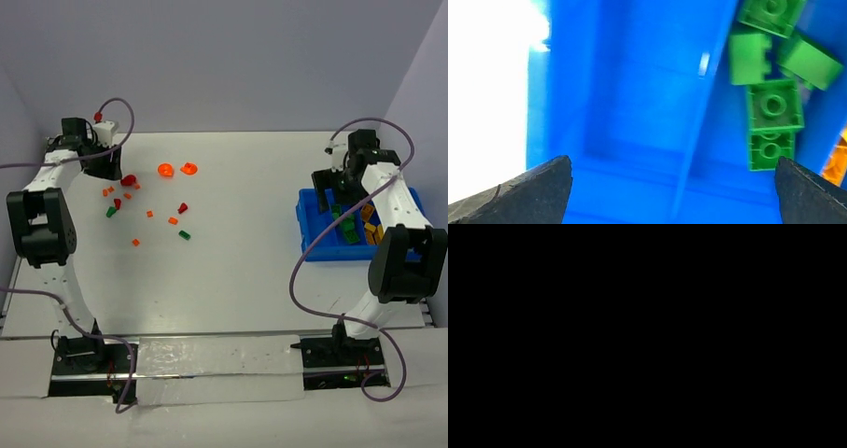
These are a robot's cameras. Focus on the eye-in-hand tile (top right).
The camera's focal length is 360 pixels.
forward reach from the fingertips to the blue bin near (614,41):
119 millimetres.
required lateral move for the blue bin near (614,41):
Left.
